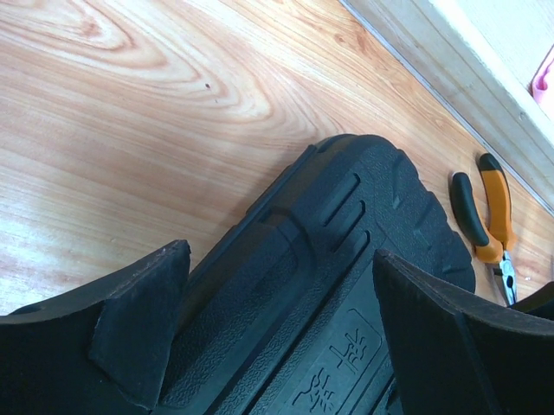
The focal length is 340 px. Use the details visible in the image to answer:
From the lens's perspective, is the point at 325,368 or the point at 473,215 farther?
the point at 473,215

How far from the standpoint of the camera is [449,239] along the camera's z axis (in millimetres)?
203

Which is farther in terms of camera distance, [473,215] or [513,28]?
[513,28]

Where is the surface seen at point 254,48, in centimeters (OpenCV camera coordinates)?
(-1.7, -10.0, 20.7)

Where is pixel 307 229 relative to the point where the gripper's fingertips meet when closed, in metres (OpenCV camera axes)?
(0.012, -0.010, 0.006)

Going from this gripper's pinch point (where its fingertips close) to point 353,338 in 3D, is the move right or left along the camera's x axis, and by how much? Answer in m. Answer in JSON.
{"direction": "right", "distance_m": 0.035}

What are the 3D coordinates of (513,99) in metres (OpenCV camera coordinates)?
(0.173, -0.083, 0.249)

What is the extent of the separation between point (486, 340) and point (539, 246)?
388 mm

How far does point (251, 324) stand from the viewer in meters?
0.138

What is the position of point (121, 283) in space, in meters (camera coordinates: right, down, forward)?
(-0.045, 0.021, 0.095)

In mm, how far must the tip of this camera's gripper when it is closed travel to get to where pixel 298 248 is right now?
9

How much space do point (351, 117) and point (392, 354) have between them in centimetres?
17.0

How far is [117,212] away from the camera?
0.173 metres

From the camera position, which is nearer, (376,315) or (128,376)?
(128,376)

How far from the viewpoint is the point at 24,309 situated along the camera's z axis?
2.82 inches

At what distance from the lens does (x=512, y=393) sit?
61 millimetres

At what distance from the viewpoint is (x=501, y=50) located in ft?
1.046

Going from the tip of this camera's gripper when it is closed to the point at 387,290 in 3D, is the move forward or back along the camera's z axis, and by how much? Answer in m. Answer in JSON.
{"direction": "back", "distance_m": 0.021}

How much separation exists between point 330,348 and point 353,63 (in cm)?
19.3

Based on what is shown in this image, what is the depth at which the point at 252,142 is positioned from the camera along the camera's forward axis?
0.679 ft

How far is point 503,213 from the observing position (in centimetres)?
30.7

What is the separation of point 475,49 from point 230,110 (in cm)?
17.1

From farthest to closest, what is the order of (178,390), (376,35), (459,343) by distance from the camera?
(376,35), (178,390), (459,343)

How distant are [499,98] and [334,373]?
0.236m

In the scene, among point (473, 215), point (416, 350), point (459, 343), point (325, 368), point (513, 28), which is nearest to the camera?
point (459, 343)

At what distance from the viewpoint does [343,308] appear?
161 millimetres

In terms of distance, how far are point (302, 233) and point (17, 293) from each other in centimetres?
13.4
